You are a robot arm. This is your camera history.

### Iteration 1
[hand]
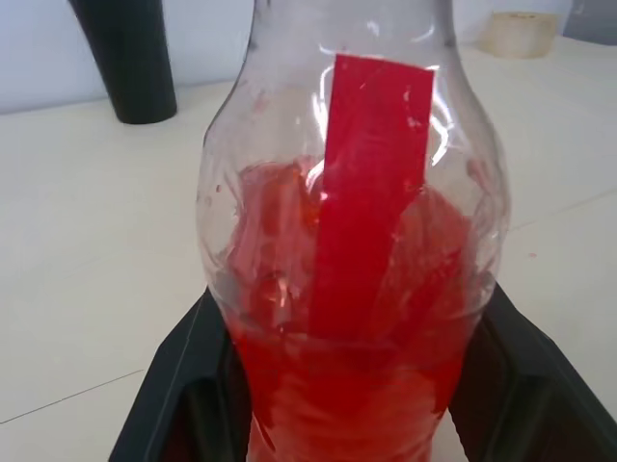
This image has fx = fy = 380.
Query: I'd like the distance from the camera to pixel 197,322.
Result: Around 0.070m.
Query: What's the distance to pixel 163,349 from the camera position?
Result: Around 0.067m.
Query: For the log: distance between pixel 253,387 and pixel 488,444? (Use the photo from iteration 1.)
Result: Around 0.043m.

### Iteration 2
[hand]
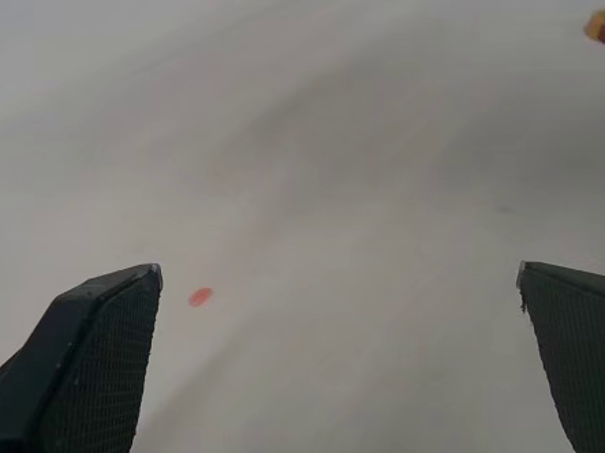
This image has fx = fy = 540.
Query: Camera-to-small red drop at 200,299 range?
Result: Around 0.208m.
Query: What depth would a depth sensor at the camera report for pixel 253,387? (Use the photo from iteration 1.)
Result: Around 0.068m.

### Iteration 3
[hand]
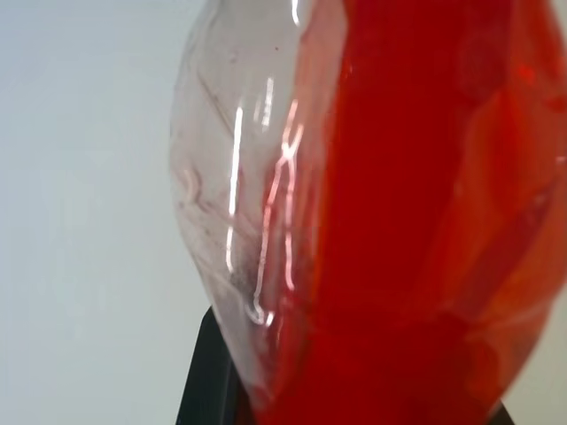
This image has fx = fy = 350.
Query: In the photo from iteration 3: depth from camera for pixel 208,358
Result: Around 0.064m.

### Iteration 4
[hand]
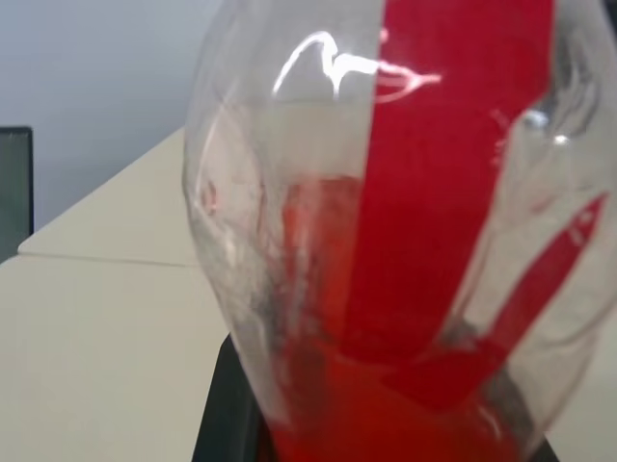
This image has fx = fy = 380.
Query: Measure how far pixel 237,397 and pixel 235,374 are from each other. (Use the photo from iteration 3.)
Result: Around 0.004m.
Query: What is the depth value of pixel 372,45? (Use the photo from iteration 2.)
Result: Around 0.356m.
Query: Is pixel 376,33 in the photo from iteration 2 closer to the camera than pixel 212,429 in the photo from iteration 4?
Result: Nope.
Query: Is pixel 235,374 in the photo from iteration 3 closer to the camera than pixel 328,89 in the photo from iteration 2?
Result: Yep.
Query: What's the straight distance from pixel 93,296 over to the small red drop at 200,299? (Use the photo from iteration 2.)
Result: Around 0.133m.
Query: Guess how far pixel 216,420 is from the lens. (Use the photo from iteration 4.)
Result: Around 0.063m.
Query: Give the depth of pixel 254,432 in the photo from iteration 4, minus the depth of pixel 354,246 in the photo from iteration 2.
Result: -0.172m.
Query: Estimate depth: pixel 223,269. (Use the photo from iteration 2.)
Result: Around 0.220m.
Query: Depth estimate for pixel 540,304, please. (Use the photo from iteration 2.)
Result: Around 0.096m.
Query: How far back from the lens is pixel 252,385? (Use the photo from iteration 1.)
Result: Around 0.067m.
